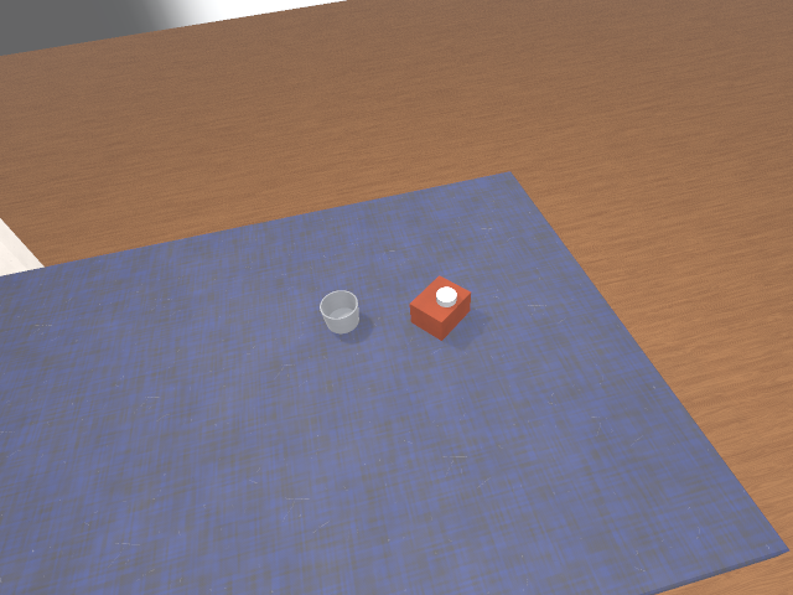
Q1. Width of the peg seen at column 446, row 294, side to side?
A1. About 0.028 m.

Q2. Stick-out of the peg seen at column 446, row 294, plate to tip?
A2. About 0.011 m.

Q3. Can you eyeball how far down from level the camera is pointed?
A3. About 48°.

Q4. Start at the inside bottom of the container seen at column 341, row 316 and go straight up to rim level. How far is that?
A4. About 0.034 m.

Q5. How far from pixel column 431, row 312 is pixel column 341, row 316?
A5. About 0.142 m.

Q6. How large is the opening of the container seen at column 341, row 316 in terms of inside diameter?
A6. About 0.050 m.

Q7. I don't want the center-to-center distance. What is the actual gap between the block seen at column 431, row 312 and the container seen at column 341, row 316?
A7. About 0.074 m.

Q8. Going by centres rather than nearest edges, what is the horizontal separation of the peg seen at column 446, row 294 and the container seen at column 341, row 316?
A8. About 0.151 m.

